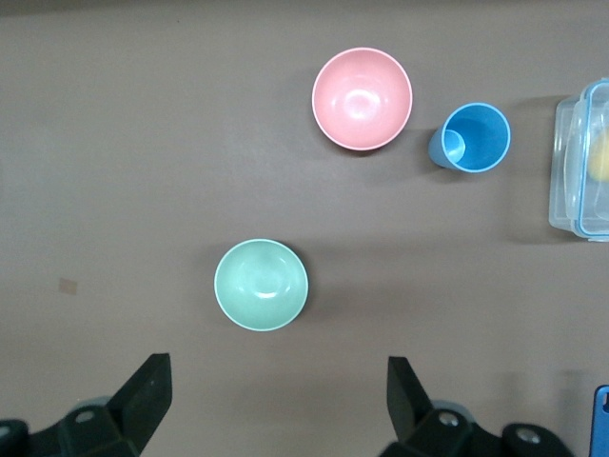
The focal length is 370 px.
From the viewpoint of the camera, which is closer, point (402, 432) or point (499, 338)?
point (402, 432)

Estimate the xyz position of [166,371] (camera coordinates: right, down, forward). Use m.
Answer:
(-0.056, 0.056, 0.146)

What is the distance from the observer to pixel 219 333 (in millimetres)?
592

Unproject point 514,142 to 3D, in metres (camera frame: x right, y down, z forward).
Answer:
(0.309, -0.131, 0.545)

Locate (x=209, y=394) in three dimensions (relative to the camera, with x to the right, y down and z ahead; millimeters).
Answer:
(-159, 270, 601)

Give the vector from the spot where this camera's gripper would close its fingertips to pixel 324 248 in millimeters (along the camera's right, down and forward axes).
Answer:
(37, -32, 408)

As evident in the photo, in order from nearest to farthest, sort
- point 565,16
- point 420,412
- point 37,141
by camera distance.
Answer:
1. point 420,412
2. point 565,16
3. point 37,141

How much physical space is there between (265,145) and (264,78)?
98mm

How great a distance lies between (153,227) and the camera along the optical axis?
578mm

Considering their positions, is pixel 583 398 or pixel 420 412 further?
pixel 583 398

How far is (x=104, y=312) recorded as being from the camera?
593 millimetres

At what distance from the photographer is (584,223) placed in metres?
0.503

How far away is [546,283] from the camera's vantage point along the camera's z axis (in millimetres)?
563

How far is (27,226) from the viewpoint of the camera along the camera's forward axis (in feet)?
1.916

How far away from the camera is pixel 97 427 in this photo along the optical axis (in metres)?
0.100

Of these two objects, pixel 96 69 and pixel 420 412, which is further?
pixel 96 69

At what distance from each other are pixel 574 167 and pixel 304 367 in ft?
1.603

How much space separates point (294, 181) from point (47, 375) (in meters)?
0.523

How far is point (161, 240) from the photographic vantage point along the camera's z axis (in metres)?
0.579

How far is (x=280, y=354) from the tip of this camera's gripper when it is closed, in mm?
451

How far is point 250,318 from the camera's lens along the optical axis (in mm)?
553

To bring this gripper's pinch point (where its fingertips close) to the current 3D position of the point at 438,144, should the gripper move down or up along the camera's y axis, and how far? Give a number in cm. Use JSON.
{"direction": "up", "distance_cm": 17.2}

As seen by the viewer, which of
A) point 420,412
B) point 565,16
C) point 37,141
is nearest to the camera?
point 420,412

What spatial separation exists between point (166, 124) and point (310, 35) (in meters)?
0.255

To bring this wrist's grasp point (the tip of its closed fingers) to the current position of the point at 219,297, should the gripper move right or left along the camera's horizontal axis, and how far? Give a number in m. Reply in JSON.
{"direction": "left", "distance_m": 0.118}

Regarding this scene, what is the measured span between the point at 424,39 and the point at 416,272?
0.347m

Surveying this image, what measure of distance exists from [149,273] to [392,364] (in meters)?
0.530
